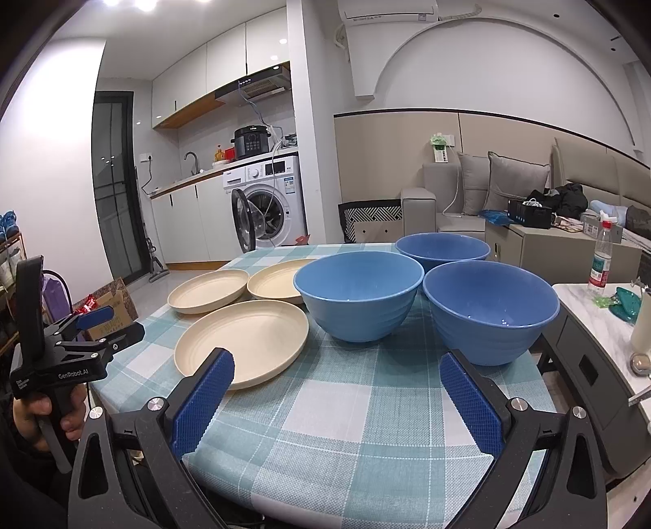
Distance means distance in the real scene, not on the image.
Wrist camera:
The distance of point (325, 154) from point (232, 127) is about 127.3 centimetres.
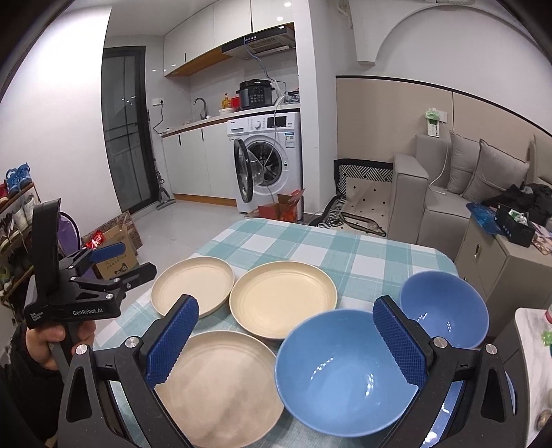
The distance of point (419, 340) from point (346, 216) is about 167.3 centimetres.
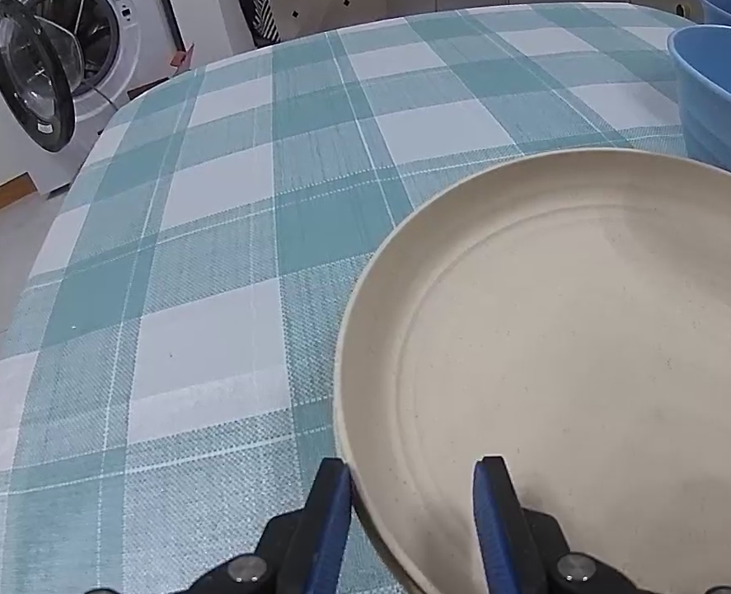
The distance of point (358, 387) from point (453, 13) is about 51.5 centimetres.
